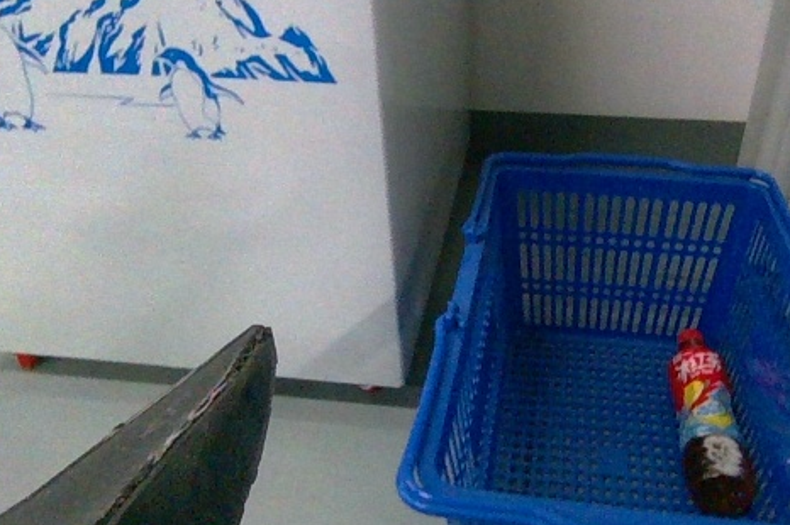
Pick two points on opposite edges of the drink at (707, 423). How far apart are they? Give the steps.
True size ≈ 5.8 cm
Edge pixels: (678, 430), (735, 418)
Apparent size = √((735 − 678)² + (430 − 418)²) = 58 px
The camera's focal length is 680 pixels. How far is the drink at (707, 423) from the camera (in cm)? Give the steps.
Distance = focal length × true size / apparent size = 680 × 5.8 / 58 = 68.0 cm
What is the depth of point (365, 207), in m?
0.612
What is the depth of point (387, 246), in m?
0.638
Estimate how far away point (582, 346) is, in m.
0.832
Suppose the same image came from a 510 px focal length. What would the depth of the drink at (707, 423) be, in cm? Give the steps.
Distance = focal length × true size / apparent size = 510 × 5.8 / 58 = 51.0 cm
